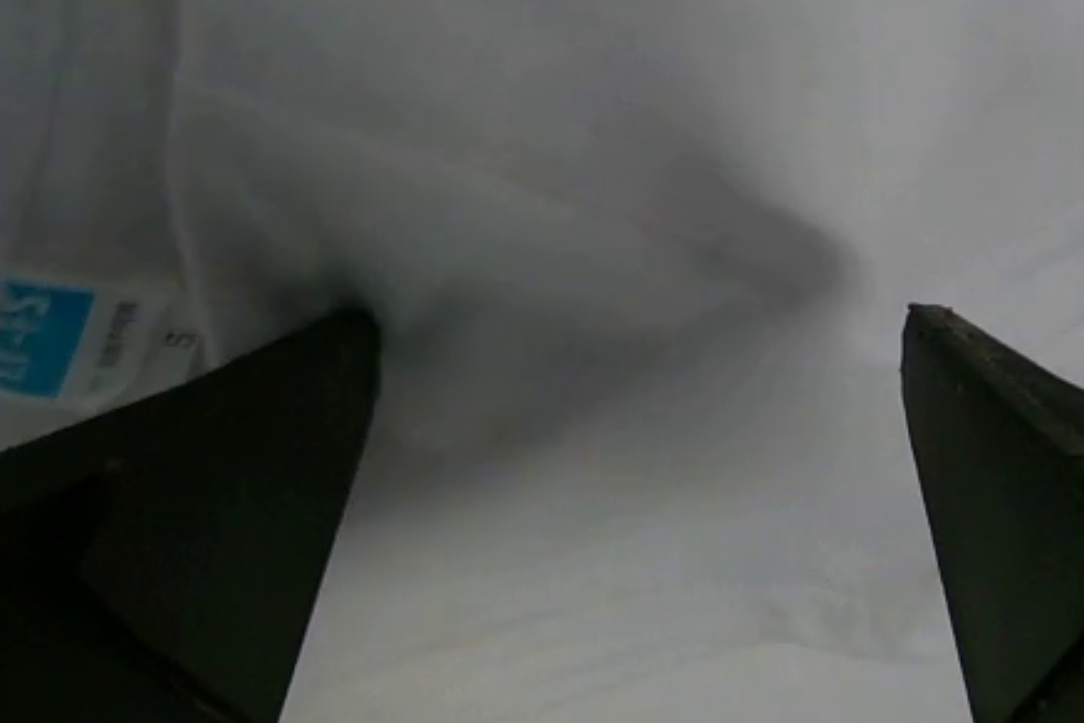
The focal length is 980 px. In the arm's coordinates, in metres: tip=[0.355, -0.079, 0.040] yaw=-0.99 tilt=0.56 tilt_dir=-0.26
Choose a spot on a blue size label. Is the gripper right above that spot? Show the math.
Blue size label: pixel (35, 337)
Going straight down, the gripper lands at: (583, 266)
Gap right in the picture ≈ -0.080 m
Gap up in the picture ≈ 0.007 m (measured in the arm's xy plane; from this camera angle, the point appears below the landing spot)
Picture right, in the arm's axes = (cos(yaw), sin(yaw)) = (cos(-0.99), sin(-0.99)) = (0.549, -0.836)
Picture up, in the arm's axes = (-sin(yaw), cos(yaw)) = (0.836, 0.549)
Move = gap right · picture right + gap up · picture up = -0.080 · (0.549, -0.836) + 0.007 · (0.836, 0.549) = (-0.038, 0.071) m
Goal = tip + move = (0.355, -0.079) + (-0.038, 0.071) = (0.317, -0.008) m
Length of the move = √((-0.038)² + 0.071²) = 0.081 m
Lined up (within 0.02 m)? 0.081 ≥ 0.02, so no
